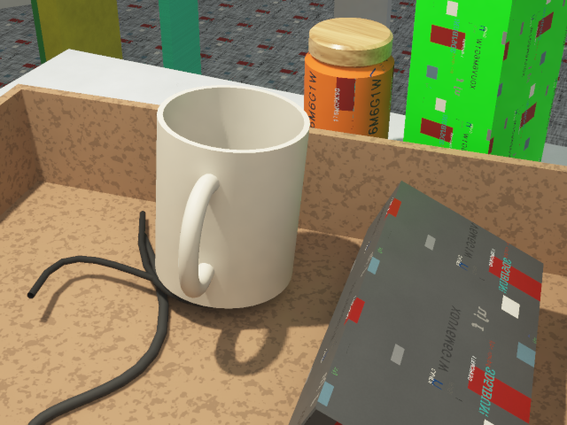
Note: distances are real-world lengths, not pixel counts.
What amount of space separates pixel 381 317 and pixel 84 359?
0.17 meters

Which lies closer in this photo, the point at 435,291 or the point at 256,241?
the point at 435,291

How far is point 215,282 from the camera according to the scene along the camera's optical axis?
17.95 inches

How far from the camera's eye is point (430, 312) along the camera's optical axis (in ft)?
1.29

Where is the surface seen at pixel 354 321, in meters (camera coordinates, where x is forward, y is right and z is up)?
(0.366, 0.031, -0.047)

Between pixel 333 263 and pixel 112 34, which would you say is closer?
pixel 333 263

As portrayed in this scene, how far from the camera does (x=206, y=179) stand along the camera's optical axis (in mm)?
413

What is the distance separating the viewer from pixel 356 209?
538 mm

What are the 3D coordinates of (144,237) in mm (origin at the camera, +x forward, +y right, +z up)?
(539, -89, -16)

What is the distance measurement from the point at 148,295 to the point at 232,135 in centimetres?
10.7

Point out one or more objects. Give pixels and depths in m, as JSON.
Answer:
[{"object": "mug", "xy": [235, 190], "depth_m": 0.425}]

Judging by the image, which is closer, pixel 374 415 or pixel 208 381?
pixel 374 415

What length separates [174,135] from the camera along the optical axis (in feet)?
1.39

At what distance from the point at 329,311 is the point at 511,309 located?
4.36 inches

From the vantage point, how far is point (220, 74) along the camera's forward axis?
2975 millimetres

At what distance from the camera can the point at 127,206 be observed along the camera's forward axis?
1.903 feet

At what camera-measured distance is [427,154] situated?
50.2cm

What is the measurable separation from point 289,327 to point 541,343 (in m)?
0.14
